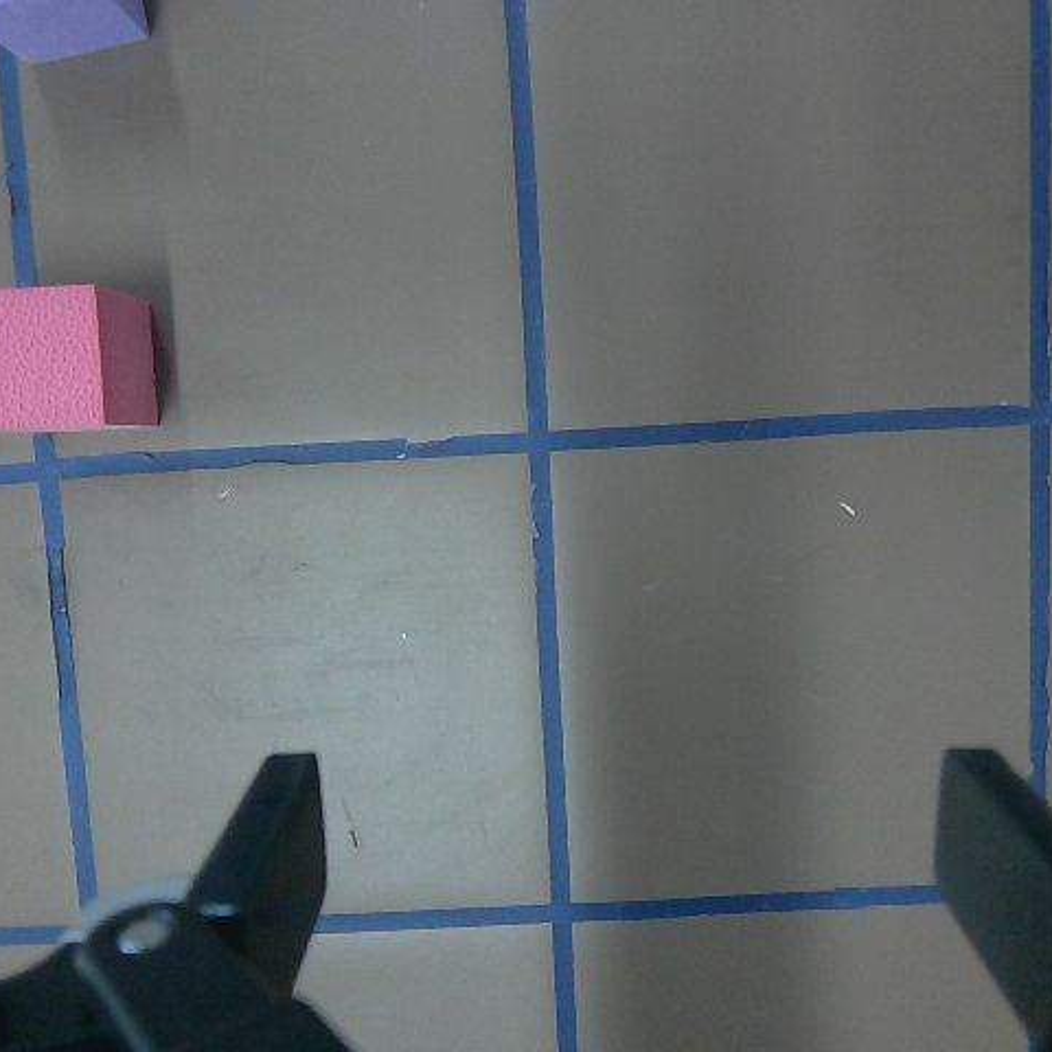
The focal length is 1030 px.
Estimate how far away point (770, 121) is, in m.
0.474
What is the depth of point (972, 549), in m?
0.492
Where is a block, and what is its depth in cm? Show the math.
Location: (58, 356)
Opposite edges: (54, 288), (60, 431)
Apparent size = sqrt((60 - 54)^2 + (431 - 288)^2) = 143 px
Real size ≈ 5.9 cm
Distance = focal length * real size / apparent size = 1030 * 5.9 / 143 = 42.5 cm
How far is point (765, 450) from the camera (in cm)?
48.9
